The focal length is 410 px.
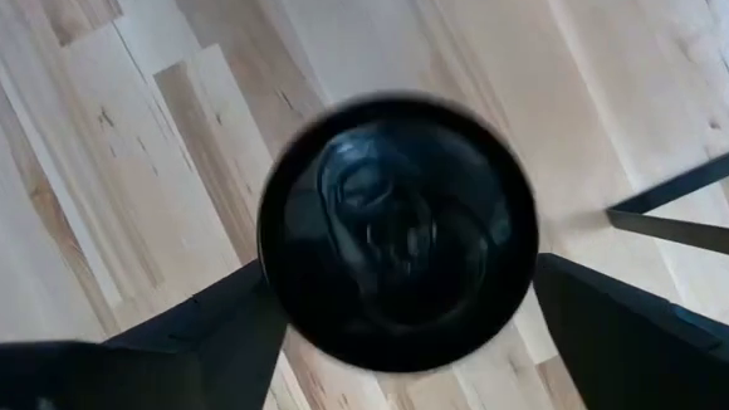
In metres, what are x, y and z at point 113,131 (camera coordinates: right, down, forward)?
(-0.151, -0.044, 0.251)

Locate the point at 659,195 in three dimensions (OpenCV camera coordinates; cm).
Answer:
(16.5, -0.5, 21.9)

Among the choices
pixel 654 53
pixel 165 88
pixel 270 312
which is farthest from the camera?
pixel 165 88

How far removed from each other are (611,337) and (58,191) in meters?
0.298

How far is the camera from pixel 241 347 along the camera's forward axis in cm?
7.1

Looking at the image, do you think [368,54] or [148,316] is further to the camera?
[148,316]

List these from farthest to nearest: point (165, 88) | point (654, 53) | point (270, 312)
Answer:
point (165, 88)
point (654, 53)
point (270, 312)

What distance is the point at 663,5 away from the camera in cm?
21.2

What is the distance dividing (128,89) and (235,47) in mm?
70

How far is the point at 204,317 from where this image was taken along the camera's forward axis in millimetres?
67

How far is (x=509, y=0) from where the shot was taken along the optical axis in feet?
0.726

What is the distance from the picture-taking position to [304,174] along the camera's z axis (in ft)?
0.307

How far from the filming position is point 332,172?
3.68 inches

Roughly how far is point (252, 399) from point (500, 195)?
0.067 metres

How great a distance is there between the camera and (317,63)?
9.26 inches

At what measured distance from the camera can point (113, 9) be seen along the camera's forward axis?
0.245 metres

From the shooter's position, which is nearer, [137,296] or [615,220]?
[615,220]

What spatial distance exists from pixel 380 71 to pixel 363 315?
172 millimetres

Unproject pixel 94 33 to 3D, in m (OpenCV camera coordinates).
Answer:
(-0.161, -0.103, 0.248)

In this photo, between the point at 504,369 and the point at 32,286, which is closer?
the point at 504,369

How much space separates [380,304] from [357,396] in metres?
0.178

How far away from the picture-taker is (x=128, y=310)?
0.257 m

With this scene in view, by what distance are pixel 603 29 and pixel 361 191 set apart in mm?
205
